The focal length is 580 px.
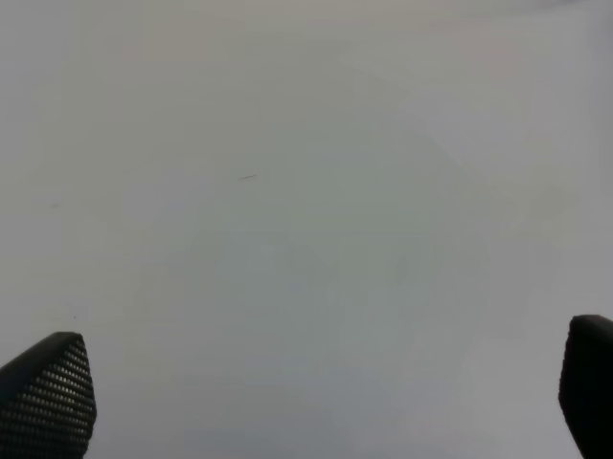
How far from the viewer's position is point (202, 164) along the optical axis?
470mm

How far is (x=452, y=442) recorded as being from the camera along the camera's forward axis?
0.351 m

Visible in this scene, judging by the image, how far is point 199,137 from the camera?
48.6 centimetres

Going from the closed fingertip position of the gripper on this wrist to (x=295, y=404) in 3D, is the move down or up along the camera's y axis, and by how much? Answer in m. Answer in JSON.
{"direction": "down", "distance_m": 0.080}

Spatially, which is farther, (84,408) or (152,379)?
(152,379)

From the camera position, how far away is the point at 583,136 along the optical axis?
477mm

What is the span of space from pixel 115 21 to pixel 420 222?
358 millimetres

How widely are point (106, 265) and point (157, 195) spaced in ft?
0.222

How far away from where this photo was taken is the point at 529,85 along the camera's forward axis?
510mm

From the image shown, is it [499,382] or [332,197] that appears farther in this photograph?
[332,197]

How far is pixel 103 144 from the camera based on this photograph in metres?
0.483

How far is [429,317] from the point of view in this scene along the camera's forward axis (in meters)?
0.394

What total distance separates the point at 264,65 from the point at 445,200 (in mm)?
210

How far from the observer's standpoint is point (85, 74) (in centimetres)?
52.9

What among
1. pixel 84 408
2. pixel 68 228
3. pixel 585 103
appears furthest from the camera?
pixel 585 103

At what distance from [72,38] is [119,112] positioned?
11.4cm

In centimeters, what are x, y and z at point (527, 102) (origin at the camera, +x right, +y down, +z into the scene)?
(18.4, -10.8, 49.8)

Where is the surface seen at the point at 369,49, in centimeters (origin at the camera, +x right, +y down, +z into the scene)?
(5.5, -16.7, 53.9)

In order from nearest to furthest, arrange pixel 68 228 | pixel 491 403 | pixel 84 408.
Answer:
pixel 84 408
pixel 491 403
pixel 68 228

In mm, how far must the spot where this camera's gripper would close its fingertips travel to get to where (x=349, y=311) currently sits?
280

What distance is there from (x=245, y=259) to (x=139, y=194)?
10.5 cm

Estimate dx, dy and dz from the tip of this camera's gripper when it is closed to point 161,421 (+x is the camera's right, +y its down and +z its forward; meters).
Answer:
(-0.095, 0.089, 0.241)

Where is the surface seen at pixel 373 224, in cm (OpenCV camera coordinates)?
(4.7, -0.5, 43.5)

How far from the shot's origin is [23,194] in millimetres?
457

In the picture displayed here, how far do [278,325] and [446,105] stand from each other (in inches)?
9.59

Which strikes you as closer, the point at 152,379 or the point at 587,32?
the point at 152,379

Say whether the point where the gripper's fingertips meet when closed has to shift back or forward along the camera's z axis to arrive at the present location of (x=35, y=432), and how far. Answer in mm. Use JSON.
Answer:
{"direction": "back", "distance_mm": 22}
